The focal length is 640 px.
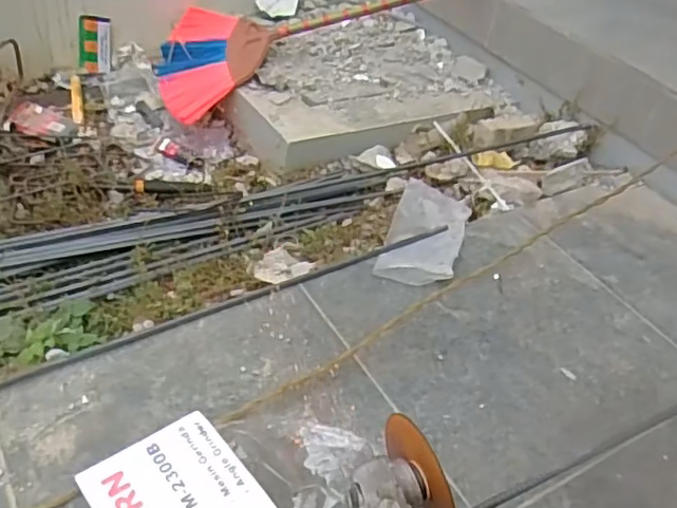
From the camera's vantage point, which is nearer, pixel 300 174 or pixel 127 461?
pixel 127 461

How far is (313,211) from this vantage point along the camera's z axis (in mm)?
1040

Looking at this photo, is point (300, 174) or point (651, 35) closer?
point (300, 174)

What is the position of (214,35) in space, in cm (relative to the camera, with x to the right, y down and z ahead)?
(-24.2, -42.3, 126.7)

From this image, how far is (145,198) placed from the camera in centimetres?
101.9

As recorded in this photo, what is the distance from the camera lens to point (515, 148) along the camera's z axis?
1.25 metres

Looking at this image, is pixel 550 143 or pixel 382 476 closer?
pixel 382 476

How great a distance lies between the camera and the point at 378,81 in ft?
4.15

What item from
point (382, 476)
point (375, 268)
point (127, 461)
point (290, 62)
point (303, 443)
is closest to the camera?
point (382, 476)

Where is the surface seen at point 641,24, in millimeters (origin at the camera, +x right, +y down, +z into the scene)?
(657, -494, 1438)

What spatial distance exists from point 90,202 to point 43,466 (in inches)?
17.95

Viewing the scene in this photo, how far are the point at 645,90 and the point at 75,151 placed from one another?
0.97 meters

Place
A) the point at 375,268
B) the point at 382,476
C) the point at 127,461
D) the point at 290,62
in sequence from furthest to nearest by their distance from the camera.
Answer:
the point at 290,62
the point at 375,268
the point at 127,461
the point at 382,476

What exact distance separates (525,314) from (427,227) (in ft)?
0.69

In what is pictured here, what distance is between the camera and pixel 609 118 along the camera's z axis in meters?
1.15

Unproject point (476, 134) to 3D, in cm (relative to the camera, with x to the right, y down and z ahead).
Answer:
(25.3, -21.7, 119.4)

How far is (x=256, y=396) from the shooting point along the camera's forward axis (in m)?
0.70

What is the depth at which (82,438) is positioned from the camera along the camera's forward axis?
647 mm

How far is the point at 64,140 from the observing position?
3.757 ft

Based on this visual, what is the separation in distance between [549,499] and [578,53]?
0.83m

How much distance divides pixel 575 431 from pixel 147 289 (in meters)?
0.57

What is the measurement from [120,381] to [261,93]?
0.64 metres

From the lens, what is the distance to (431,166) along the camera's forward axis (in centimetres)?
113.3
